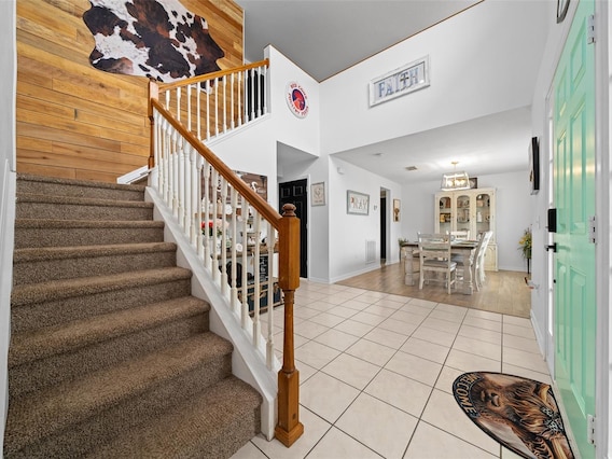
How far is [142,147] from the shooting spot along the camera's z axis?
3.19 m

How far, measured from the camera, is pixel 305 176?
502cm

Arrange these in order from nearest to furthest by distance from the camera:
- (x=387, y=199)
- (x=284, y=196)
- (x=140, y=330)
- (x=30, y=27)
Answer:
1. (x=140, y=330)
2. (x=30, y=27)
3. (x=284, y=196)
4. (x=387, y=199)

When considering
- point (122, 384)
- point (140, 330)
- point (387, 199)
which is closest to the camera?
point (122, 384)

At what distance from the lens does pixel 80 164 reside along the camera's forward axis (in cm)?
272

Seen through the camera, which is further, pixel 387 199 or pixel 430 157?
pixel 387 199

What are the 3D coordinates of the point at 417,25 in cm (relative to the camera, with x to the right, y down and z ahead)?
(187, -343, 431)

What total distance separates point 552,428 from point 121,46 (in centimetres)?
501

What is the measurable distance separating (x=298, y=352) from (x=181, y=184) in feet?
5.45

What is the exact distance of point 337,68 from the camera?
17.6 ft

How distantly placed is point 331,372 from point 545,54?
304cm

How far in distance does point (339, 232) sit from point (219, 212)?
252 cm

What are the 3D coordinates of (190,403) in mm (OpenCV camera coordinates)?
(-554, 830, 1209)

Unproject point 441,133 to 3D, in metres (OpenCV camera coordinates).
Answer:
(1.89, -1.35, 3.60)

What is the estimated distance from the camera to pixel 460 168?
5544 mm

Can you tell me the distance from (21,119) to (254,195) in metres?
2.75

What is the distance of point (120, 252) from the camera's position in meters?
1.57

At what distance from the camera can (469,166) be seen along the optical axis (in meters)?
5.41

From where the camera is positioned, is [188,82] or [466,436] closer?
[466,436]

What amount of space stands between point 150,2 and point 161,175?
2736 mm

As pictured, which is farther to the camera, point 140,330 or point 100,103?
point 100,103

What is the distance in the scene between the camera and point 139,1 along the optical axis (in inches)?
123

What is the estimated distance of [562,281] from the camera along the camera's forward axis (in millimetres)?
1475
